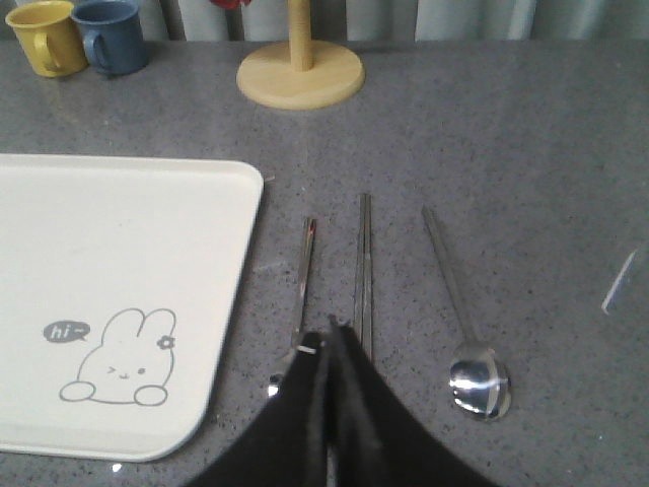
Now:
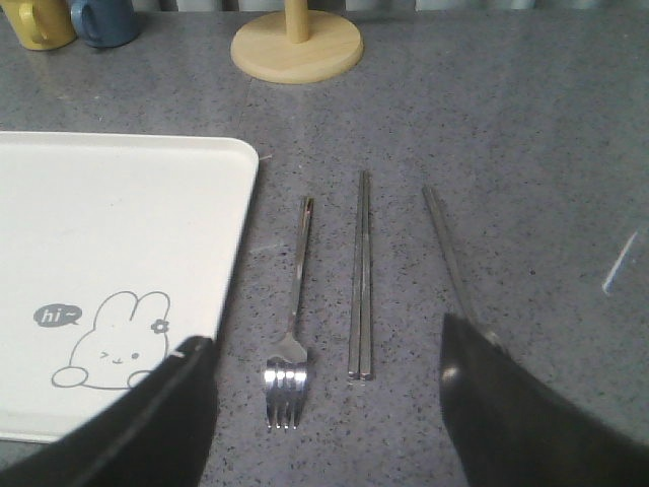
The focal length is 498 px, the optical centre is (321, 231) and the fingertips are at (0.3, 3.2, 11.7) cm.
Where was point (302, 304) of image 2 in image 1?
[305, 321]
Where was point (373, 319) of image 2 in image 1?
[374, 335]
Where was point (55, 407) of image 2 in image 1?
[63, 420]
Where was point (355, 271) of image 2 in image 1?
[357, 289]
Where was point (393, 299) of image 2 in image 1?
[394, 317]
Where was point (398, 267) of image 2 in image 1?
[398, 285]
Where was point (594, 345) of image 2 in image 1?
[591, 362]
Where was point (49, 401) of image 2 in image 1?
[57, 414]
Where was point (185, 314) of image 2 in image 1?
[190, 330]
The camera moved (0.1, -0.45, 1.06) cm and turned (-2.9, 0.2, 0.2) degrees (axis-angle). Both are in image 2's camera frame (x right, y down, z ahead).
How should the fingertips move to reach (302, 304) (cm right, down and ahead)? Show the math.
Match in image 1: (305, 321)
Lens distortion: small
With the camera's turn undone = (305, 321) rotated by (2.9, -0.2, -0.2) degrees = (304, 295)
Disparity in y = 295 − 304 = -9 px, too small to triangulate
Depth ≈ 33.8 cm
Right of the camera = (x − centre x) × depth ÷ focal length = (302 − 321) × 33.8 ÷ 498 = -1.3 cm
Down from the camera = (y − centre y) × depth ÷ focal length = (304 − 231) × 33.8 ÷ 498 = 5.0 cm
From the fingertips = (right, down, depth) − fingertips = (-1.3, 5.0, 33.8) − (0.3, 3.2, 11.7) = (-1.6, 1.8, 22.1) cm
Between the fingers? no
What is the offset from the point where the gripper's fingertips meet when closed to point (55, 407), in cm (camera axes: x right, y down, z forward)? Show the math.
Match in image 1: (63, 420)
Lens distortion: small
With the camera's turn undone = (63, 420) rotated by (2.9, -0.2, -0.2) degrees = (66, 393)
Disparity in y = 393 − 407 = -14 px
Pixels from centre = 393 − 231 = 162 px
Depth = (focal length × move down − pixels from centre × move ahead) ÷ disparity = (498 × (-0.45) − 162 × 1.06) ÷ (-14) = (-224.1 − 171.72) ÷ (-14) = -395.82 ÷ (-14) = 28.3 cm
Right of the camera ≈ -14.9 cm
Down from the camera ≈ 9.9 cm
From the fingertips = (right, down, depth) − fingertips = (-14.9, 9.9, 28.3) − (0.3, 3.2, 11.7) = (-15.2, 6.7, 16.6) cm
Between the fingers? no
